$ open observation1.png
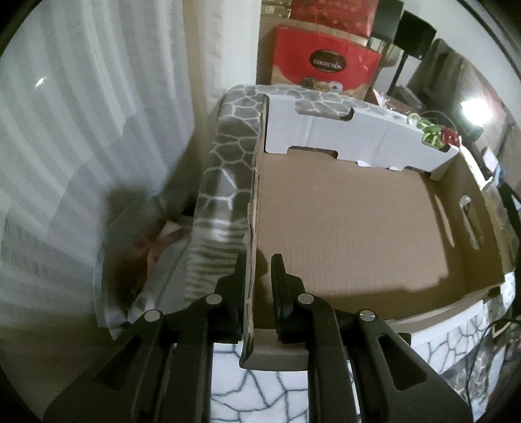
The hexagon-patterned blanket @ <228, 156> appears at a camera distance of 19.4 centimetres.
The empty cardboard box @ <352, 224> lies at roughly 15.6 centimetres from the camera.
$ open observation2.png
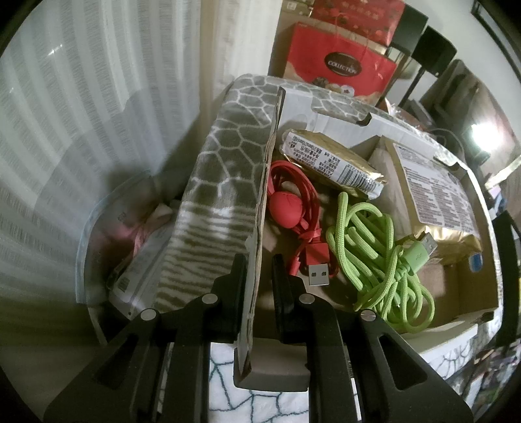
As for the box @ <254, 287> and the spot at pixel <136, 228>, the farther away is the spot at pixel <136, 228>.
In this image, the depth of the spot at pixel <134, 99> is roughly 23.4 centimetres.
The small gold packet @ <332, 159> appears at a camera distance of 11.7 centimetres.
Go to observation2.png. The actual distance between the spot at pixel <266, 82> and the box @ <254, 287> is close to 27.4 centimetres.
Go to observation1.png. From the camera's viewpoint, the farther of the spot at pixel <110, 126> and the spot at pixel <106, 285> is the spot at pixel <106, 285>.
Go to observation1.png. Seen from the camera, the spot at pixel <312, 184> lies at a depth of 17.4 centimetres.
